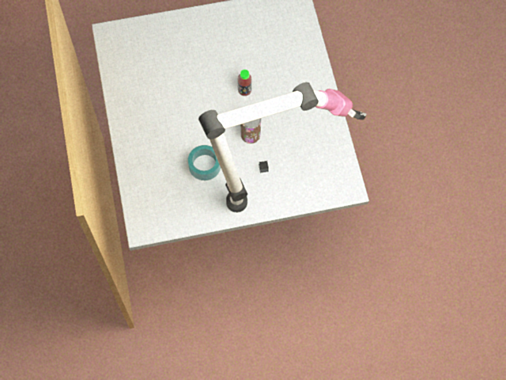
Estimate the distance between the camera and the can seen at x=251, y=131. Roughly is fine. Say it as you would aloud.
two hundred ninety centimetres

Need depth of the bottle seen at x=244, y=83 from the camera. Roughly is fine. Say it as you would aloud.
two hundred ninety-eight centimetres

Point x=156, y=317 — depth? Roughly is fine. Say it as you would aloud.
three hundred sixty-seven centimetres

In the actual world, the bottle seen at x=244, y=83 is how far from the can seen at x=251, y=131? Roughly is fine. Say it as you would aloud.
eighteen centimetres

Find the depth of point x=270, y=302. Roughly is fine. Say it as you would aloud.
three hundred seventy centimetres

